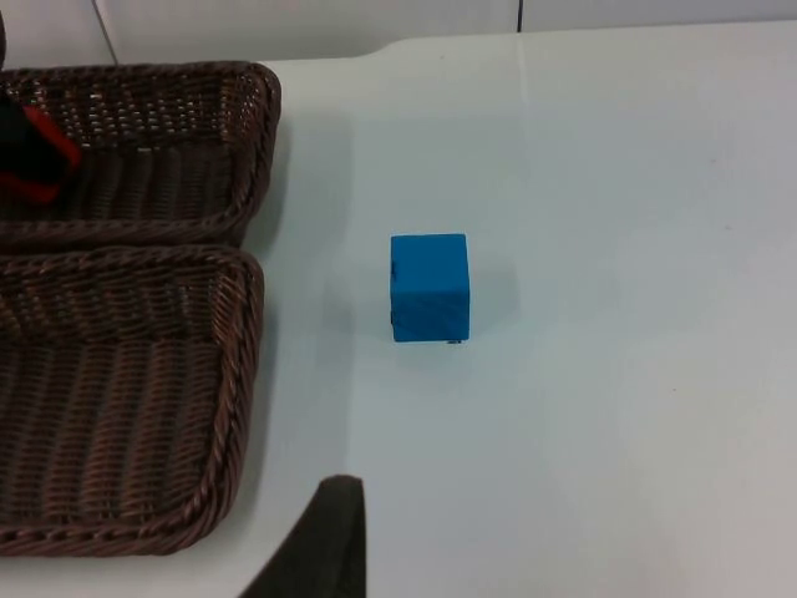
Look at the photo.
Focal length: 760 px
A grasp on the blue cube requires a jaw opening of about 1.9 inches.
From one end to the other, the blue cube is roughly 2.6 inches.
From the white table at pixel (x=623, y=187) to the blue cube at pixel (x=430, y=287) it is 8.1 inches.
Looking at the blue cube and the white table, the one further back is the white table.
